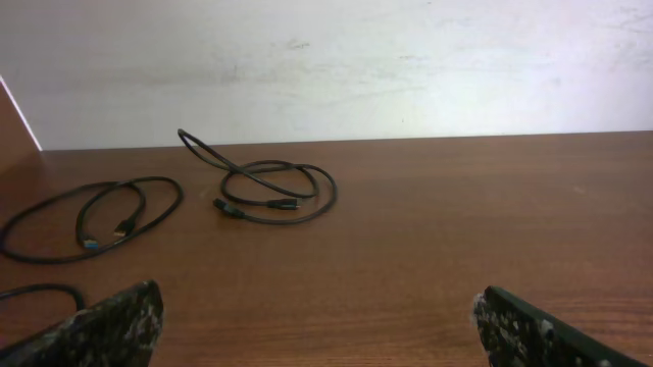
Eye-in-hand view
Operator: What's the distance from my viewpoint to the spot at pixel column 181, row 77?
Robot: 0.576 m.
Operator: How far is the spot at pixel column 34, row 58 from where the picture was taken?
Robot: Estimated at 0.559 m.
Operator: For this photo, is the spot at pixel column 35, row 201 or the spot at pixel column 584, row 304 closer to the camera?
Robot: That's the spot at pixel column 584, row 304.
Operator: What is the distance between the spot at pixel column 31, row 112 and the spot at pixel column 102, row 184, measured point to point?
Robot: Around 0.254 m.
